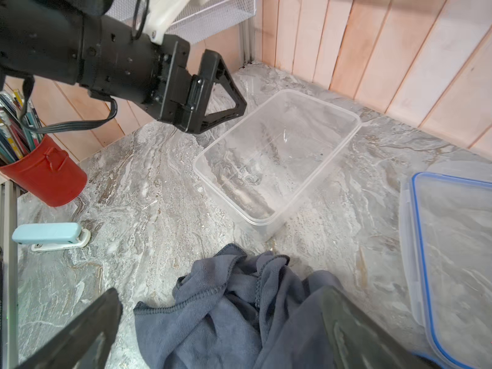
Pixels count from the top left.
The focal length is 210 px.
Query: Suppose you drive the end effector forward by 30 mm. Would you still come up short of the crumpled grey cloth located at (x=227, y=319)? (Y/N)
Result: Y
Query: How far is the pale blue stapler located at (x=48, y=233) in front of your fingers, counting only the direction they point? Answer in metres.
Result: 0.198 m
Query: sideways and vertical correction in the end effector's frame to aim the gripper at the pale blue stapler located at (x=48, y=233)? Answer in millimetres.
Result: left: 283 mm, then down: 130 mm
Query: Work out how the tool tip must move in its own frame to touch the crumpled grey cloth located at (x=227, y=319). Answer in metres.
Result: right: 0.004 m, then down: 0.129 m, then forward: 0.071 m
